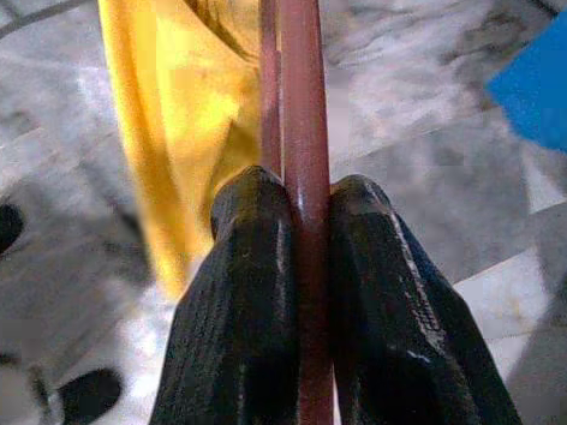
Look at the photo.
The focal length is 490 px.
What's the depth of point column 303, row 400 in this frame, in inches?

Approximately 3.0 in

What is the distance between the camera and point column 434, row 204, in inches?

Approximately 39.2 in

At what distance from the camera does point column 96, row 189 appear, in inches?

Approximately 35.0 in

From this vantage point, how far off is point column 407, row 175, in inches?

Approximately 39.6 in

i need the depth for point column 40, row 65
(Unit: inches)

Approximately 37.1 in

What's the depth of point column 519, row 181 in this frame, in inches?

Approximately 41.2 in

